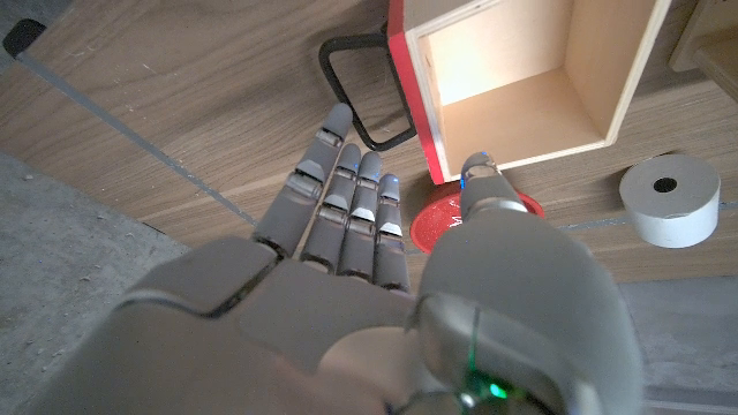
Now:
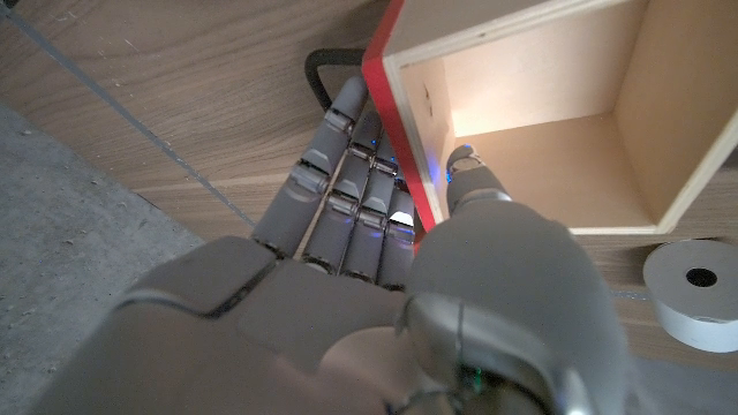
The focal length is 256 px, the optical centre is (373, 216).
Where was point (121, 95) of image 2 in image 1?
[134, 119]
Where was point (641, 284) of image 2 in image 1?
[620, 207]
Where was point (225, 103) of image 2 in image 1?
[240, 109]
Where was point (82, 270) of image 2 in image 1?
[102, 304]
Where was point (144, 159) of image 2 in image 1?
[153, 183]
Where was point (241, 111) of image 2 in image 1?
[255, 114]
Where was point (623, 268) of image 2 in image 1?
[603, 197]
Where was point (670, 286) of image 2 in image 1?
[642, 198]
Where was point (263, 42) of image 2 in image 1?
[278, 45]
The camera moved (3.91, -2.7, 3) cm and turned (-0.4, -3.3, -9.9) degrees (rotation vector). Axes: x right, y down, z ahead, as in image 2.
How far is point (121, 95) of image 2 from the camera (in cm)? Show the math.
In image 1: (134, 119)
Lens distortion: small, but non-square pixels can throw off triangulation
Depth by eye ≈ 28.4 cm
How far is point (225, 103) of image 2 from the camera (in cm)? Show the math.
In image 1: (240, 109)
Lens distortion: small, but non-square pixels can throw off triangulation
Depth by eye ≈ 25.5 cm
